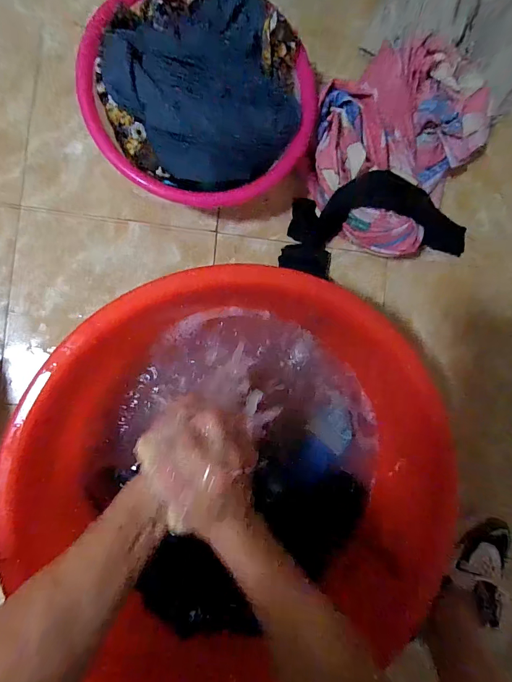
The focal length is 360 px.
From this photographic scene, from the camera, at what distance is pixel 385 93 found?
0.583m

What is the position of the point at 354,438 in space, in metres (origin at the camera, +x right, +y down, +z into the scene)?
(0.153, 0.153, 0.569)

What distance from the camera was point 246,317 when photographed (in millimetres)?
542

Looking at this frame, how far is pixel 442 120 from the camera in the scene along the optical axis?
57.5 centimetres

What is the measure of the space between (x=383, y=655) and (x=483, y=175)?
2.579ft

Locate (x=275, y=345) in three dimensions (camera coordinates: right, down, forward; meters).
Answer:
(0.030, 0.007, 0.553)

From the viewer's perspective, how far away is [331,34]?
2.093ft

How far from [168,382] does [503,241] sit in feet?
2.141

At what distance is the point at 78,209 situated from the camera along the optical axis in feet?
1.809

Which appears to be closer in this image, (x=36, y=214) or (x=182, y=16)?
(x=182, y=16)

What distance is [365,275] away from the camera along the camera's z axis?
0.631 m

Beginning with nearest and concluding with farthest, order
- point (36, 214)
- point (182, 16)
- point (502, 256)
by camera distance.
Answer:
point (182, 16) < point (36, 214) < point (502, 256)

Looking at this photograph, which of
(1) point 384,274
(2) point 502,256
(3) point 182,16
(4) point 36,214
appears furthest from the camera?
(2) point 502,256

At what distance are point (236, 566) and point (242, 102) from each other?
0.643 meters

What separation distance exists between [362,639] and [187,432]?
402 millimetres

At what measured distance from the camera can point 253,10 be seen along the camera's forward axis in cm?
47.2

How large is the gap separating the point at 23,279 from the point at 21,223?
8.4cm

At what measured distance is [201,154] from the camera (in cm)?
49.3

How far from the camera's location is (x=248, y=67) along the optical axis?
0.474 meters

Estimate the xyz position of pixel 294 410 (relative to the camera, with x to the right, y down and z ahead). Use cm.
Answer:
(6.1, 10.9, 56.9)

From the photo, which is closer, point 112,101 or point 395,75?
point 112,101

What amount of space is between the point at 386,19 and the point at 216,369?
656mm

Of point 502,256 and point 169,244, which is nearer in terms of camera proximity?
point 169,244
